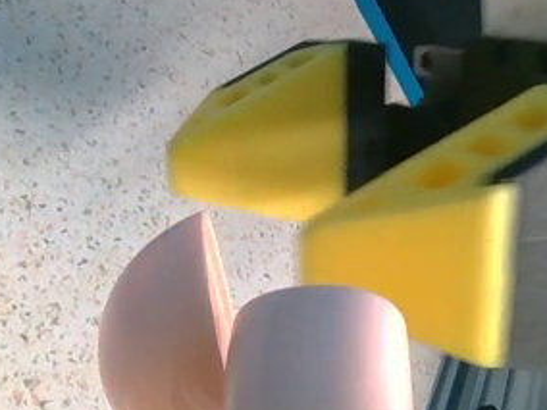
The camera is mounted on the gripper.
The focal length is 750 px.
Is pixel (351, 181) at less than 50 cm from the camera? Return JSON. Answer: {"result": true}
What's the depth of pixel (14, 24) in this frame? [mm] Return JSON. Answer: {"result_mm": 312}
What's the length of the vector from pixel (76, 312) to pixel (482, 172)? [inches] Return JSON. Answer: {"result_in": 7.9}
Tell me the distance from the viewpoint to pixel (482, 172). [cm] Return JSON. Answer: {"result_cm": 13.1}
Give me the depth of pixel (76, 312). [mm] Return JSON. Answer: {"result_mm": 290}
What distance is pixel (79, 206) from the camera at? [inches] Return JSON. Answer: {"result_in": 12.1}
